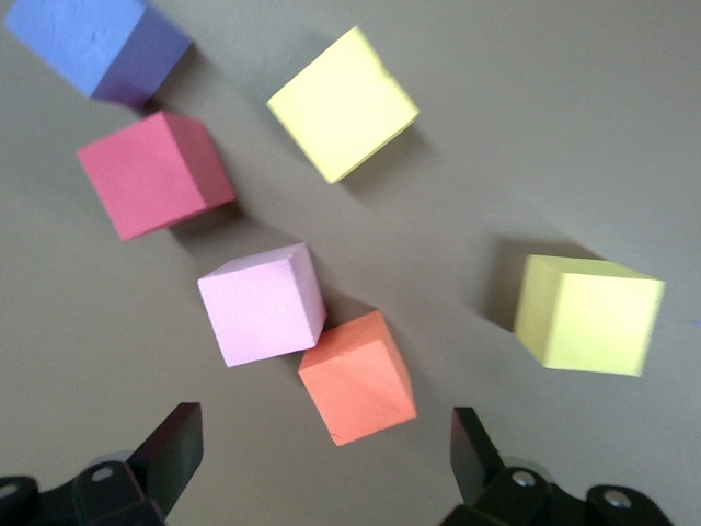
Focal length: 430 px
Q1. Straight-line distance, the red block at (157,174) to the orange block at (354,375)?
A1. roughly 173 mm

Q2. would the red block at (157,174) be more than 37 mm across
A2. yes

